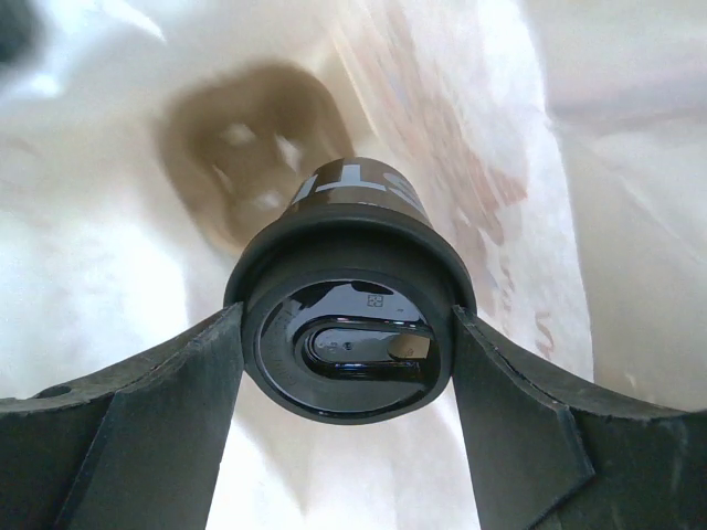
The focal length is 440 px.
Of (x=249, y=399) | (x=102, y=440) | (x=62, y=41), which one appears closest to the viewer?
(x=102, y=440)

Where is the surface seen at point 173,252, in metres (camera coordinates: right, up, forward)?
(-0.132, 0.007, 0.305)

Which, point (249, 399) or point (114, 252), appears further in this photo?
point (249, 399)

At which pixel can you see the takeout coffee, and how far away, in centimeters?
(348, 359), 14.7 centimeters

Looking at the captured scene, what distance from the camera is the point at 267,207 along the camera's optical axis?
332 millimetres

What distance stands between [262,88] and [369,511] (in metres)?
0.377

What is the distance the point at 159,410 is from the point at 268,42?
309 mm

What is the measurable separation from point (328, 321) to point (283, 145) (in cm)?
23.3

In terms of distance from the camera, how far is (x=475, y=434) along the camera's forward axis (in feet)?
0.376

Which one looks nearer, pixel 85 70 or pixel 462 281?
pixel 462 281

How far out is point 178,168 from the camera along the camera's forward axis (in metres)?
0.302

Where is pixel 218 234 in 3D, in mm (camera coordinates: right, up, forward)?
(-106, 21, 319)

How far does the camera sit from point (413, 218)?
0.138m

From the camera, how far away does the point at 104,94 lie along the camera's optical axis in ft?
0.910

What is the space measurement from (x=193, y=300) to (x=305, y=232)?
0.701 feet

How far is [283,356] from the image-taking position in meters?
0.142

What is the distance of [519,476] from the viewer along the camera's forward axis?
0.271 feet

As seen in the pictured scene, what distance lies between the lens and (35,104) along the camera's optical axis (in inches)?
10.29
